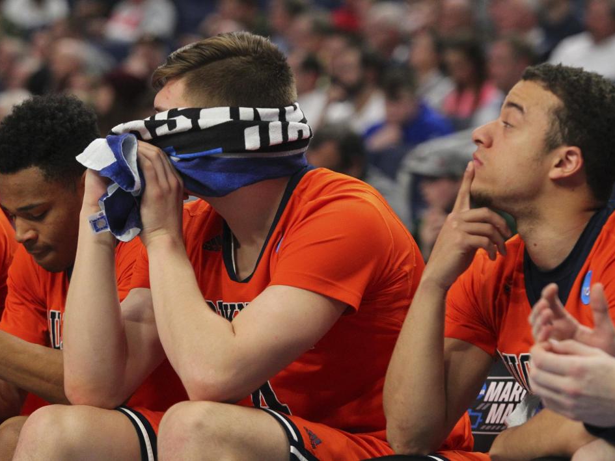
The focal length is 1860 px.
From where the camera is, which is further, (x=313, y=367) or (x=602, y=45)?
(x=602, y=45)

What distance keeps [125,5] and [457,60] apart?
10623mm

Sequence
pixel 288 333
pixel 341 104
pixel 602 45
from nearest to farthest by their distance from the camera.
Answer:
1. pixel 288 333
2. pixel 602 45
3. pixel 341 104

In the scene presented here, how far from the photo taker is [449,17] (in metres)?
17.0

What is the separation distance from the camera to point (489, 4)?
686 inches

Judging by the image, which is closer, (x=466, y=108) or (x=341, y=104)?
(x=466, y=108)

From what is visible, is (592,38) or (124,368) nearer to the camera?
(124,368)

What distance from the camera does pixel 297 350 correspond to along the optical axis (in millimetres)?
4605

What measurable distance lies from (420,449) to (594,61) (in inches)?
356

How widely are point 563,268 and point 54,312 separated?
1916mm

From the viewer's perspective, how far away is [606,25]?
1365 cm

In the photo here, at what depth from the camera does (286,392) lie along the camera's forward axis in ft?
16.9

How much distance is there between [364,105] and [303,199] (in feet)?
38.2

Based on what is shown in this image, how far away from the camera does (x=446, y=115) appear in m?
14.2

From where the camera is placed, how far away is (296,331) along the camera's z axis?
457 centimetres

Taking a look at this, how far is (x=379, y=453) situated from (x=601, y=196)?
92 cm

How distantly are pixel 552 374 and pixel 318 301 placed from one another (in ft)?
3.84

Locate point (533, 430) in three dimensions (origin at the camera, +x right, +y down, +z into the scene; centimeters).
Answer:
(55, 48, 448)

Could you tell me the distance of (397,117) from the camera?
14515 mm

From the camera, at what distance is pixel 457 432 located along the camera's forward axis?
5386mm

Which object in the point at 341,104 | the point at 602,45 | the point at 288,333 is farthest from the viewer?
the point at 341,104

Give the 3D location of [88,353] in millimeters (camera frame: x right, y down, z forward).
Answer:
(-598, 335, 5067)

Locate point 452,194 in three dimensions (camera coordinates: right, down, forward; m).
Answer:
(0.72, -0.18, 9.18)
